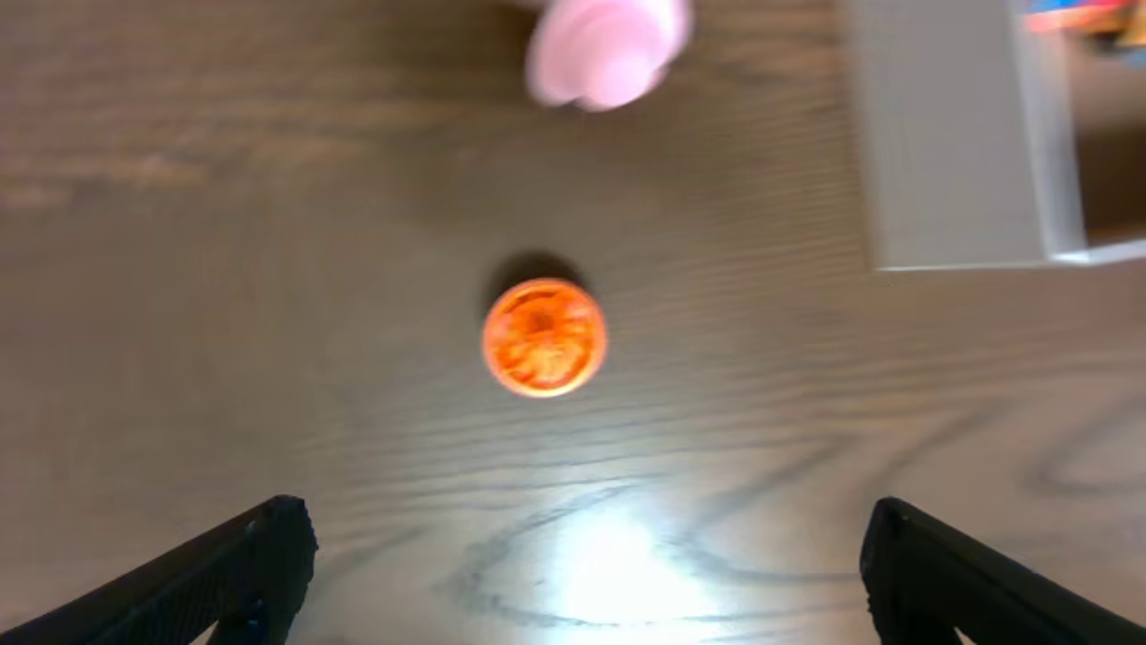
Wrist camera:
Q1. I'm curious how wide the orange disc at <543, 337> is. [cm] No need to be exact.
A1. 5

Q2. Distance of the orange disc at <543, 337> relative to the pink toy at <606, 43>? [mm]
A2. 123

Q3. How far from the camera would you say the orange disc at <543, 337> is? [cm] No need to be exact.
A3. 26

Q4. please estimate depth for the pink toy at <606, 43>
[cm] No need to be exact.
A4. 23

